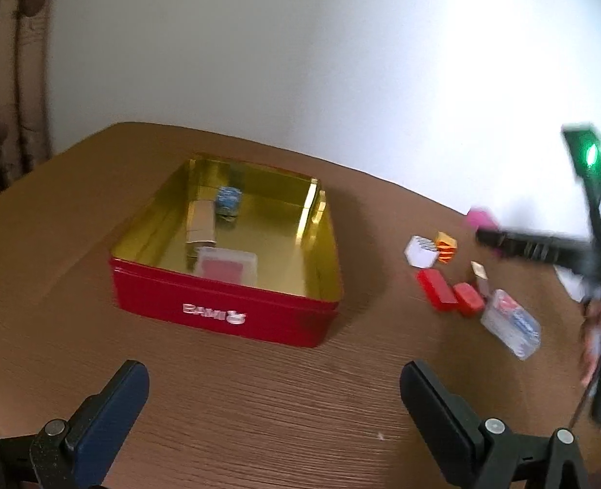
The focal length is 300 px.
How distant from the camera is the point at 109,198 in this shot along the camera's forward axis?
0.330 metres

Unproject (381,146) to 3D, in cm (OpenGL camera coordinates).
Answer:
(17.0, 20.6, -59.0)

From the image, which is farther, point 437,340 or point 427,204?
point 427,204

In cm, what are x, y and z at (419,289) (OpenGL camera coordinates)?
(15.0, -5.4, -35.4)

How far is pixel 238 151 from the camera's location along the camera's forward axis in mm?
544

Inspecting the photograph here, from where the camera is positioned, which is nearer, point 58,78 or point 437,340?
point 437,340

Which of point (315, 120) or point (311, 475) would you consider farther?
point (315, 120)

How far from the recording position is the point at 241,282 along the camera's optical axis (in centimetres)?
25.2

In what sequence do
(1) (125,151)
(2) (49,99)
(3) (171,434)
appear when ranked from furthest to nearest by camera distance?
(2) (49,99)
(1) (125,151)
(3) (171,434)

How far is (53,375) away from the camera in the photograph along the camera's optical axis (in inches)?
5.78

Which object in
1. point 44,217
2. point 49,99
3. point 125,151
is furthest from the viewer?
point 49,99

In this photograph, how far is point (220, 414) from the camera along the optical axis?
17.4 cm

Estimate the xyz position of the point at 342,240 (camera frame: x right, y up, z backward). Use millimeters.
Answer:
(54, 6, -391)

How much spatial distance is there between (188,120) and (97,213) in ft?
1.229

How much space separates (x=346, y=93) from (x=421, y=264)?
14.42 inches

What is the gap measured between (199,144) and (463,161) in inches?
21.15

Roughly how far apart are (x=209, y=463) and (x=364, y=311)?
0.676ft

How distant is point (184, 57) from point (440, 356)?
0.681 meters

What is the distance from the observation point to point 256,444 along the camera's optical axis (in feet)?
0.537

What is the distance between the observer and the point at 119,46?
479 millimetres

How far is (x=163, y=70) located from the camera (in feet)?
1.712

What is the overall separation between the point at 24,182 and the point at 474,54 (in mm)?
815

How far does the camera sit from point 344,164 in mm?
625
